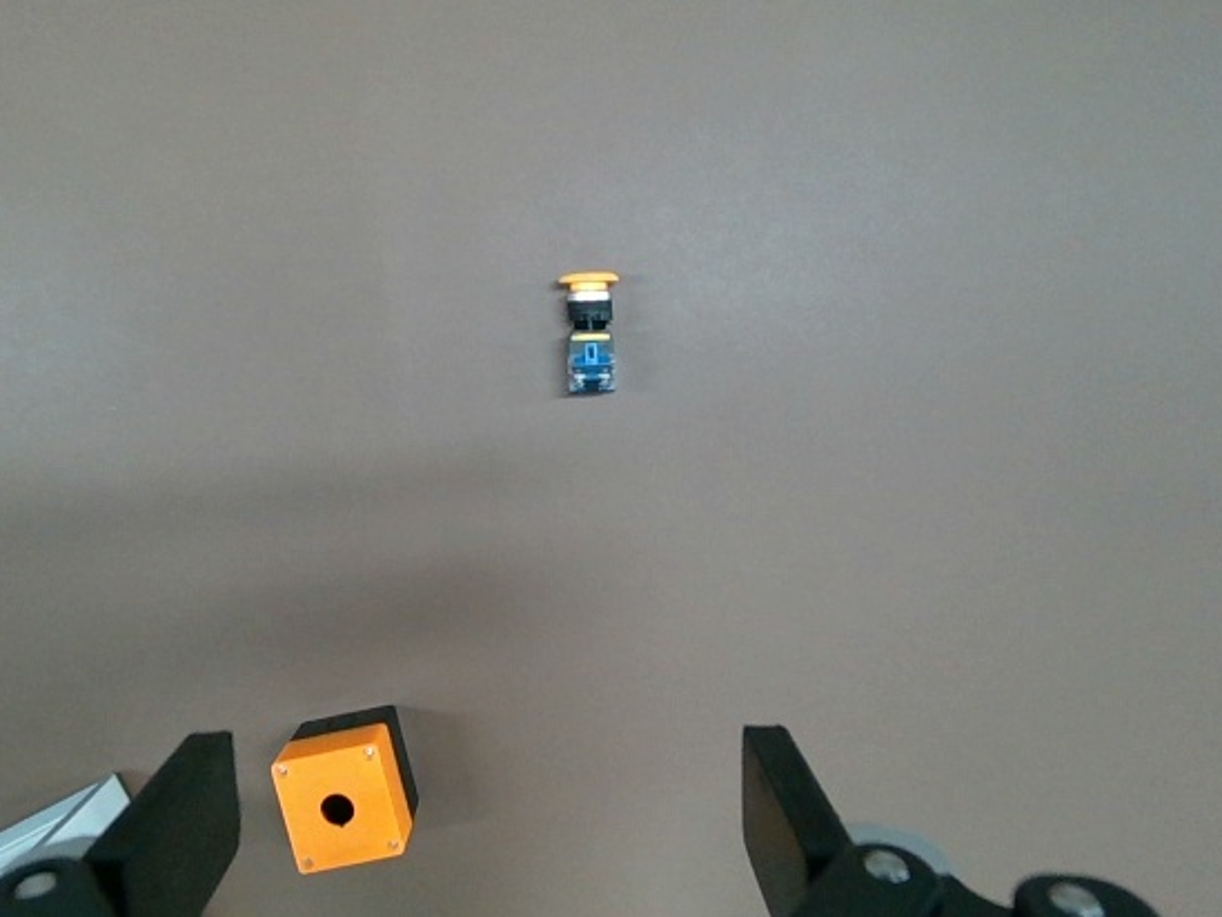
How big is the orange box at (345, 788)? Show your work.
True size ≈ 9.8 cm
Edges: (329, 717), (362, 863)
Size in pixels = sqrt((362 - 329)^2 + (863 - 717)^2) = 150 px
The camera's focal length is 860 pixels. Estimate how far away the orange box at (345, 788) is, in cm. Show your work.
Distance from the camera = focal length * true size / size in pixels = 860 * 9.8 / 150 = 56.2 cm
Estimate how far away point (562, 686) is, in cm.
60.8
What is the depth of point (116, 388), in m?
0.596
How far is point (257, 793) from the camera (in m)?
0.622
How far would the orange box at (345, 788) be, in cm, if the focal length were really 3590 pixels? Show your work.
Distance from the camera = focal length * true size / size in pixels = 3590 * 9.8 / 150 = 234.5 cm
